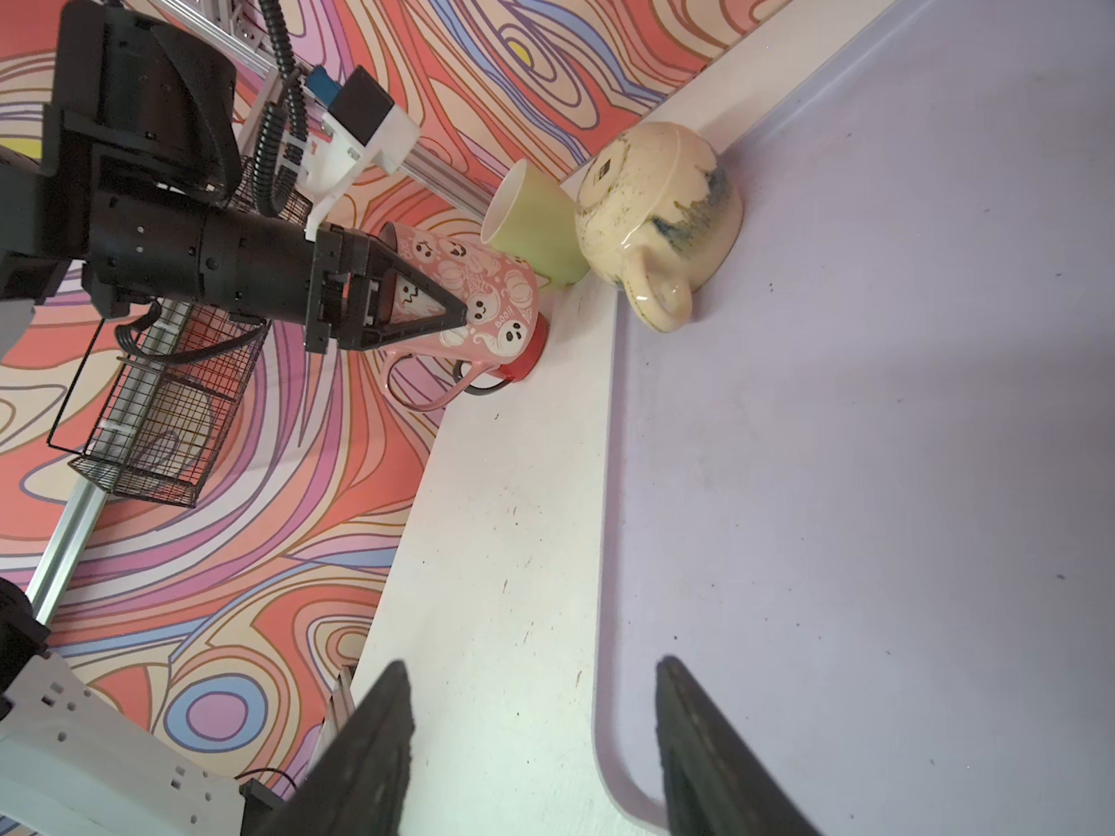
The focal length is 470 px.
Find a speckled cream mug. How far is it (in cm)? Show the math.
Position in the image: (659, 201)
Edge pixels: (600, 153), (714, 272)
Span in the image = sqrt((714 - 600)**2 + (272 - 153)**2) = 165 px
Real span ~ 10.6 cm
Distance = focal length * real span / span in the image = 470 * 10.6 / 165 = 30.2 cm
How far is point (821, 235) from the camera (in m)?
0.256
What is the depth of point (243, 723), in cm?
65.3
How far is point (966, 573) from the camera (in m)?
0.160
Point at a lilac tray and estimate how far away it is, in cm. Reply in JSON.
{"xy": [915, 483], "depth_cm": 18.1}
